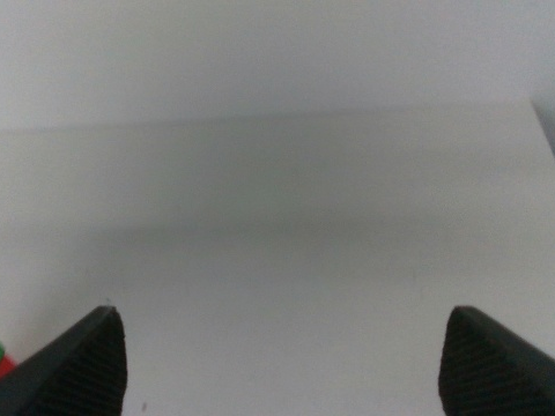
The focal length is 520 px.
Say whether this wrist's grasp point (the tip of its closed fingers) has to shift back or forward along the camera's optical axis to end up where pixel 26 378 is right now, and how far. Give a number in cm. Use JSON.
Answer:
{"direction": "back", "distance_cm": 3.6}

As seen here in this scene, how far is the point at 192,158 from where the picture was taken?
605mm

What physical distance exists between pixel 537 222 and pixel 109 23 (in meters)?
0.47

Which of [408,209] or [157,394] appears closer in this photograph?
[157,394]

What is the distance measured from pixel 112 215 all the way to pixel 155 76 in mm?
174

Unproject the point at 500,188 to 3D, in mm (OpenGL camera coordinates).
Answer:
(216, 19, -525)

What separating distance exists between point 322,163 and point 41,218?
0.31 meters

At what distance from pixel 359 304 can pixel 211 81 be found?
1.035 feet

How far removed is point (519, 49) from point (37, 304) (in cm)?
55.0

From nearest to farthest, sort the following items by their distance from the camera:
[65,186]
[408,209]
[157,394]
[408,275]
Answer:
[157,394] < [408,275] < [408,209] < [65,186]

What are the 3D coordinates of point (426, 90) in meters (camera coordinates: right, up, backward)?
(0.169, 0.134, -0.608)

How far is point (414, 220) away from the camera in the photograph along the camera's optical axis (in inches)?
19.99

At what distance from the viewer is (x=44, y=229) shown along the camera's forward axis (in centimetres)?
54.8

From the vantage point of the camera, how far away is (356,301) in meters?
0.45

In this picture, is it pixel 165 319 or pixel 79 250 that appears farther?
pixel 79 250

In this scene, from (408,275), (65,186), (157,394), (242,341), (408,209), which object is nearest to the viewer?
(157,394)

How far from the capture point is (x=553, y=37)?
0.56m

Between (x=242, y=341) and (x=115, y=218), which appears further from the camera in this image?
(x=115, y=218)

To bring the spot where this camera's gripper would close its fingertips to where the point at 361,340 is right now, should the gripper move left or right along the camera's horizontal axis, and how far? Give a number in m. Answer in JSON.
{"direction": "right", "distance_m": 0.067}

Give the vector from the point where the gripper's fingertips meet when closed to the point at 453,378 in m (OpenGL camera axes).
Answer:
(0.037, -0.004, 0.005)

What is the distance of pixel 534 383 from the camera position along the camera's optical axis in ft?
0.28

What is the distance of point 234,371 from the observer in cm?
41.6

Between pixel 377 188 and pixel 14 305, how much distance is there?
37.2 cm

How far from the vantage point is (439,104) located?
2.037ft

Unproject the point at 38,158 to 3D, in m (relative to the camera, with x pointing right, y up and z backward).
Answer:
(-0.294, 0.061, -0.631)

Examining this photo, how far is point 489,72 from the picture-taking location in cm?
58.8

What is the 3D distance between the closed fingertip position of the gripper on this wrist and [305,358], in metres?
0.31
